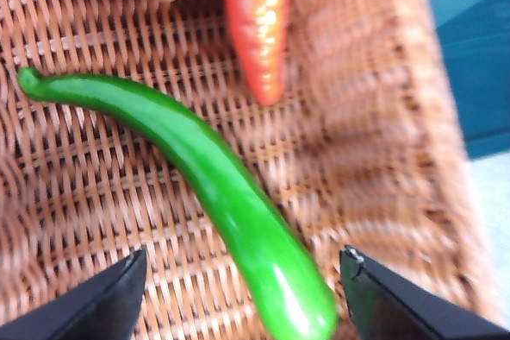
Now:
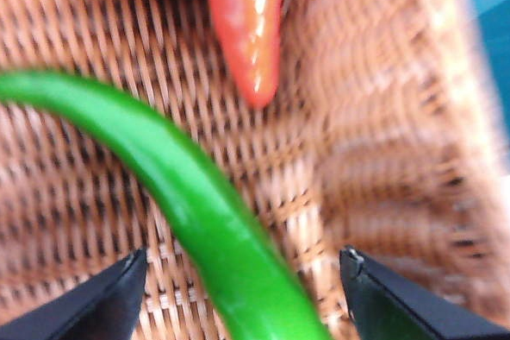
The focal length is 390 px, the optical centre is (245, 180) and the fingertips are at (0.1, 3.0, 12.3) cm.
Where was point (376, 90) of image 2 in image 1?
[366, 91]
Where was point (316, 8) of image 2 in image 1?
[316, 20]
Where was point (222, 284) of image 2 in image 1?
[245, 249]
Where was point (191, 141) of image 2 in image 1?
[216, 132]
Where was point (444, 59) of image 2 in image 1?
[418, 68]
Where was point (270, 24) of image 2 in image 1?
[278, 36]
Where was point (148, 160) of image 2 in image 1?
[183, 148]
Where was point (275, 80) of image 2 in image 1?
[282, 83]
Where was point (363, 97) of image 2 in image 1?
[355, 97]
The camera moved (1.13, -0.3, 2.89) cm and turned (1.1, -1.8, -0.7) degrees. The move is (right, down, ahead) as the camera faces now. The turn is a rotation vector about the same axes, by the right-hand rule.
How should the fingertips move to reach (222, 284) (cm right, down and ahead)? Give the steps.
Same point in image 1: (245, 249)
Lens distortion: small
With the camera's turn undone = (245, 249) rotated by (-1.1, 1.8, 0.7) degrees = (256, 257)
Disparity in x = 256 − 222 = 34 px
Pixels from centre = 256 − 245 = 11 px
Depth = (focal length × move right − pixels from centre × move ahead) ÷ disparity = (390 × 1.13 − 11 × 2.89) ÷ 34 = (440.7 − 31.79) ÷ 34 = 408.91 ÷ 34 = 12.0 cm
Right of the camera = (x − centre x) × depth ÷ focal length = (222 − 245) × 12.0 ÷ 390 = -0.7 cm
Down from the camera = (y − centre y) × depth ÷ focal length = (284 − 180) × 12.0 ÷ 390 = 3.2 cm
From the fingertips = (right, down, depth) − fingertips = (-0.7, 3.2, 12.0) − (0.1, 3.0, 12.3) = (-0.8, 0.2, -0.3) cm
Would closing now pinch that exact spot? yes
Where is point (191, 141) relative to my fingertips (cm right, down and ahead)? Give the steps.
Same point in image 1: (216, 132)
Lens distortion: small
With the camera's turn undone = (216, 132) rotated by (-1.1, 1.8, 0.7) degrees = (229, 139)
Disparity in x = 229 − 191 = 38 px
Pixels from centre = 229 − 245 = -16 px
Depth = (focal length × move right − pixels from centre × move ahead) ÷ disparity = (390 × 1.13 − (-16) × 2.89) ÷ 38 = (440.7 − (-46.24)) ÷ 38 = 486.94 ÷ 38 = 12.8 cm
Right of the camera = (x − centre x) × depth ÷ focal length = (191 − 245) × 12.8 ÷ 390 = -1.8 cm
Down from the camera = (y − centre y) × depth ÷ focal length = (141 − 180) × 12.8 ÷ 390 = -1.3 cm
From the fingertips = (right, down, depth) − fingertips = (-1.8, -1.3, 12.8) − (0.1, 3.0, 12.3) = (-1.9, -4.3, 0.5) cm
Would closing now pinch that exact spot? no
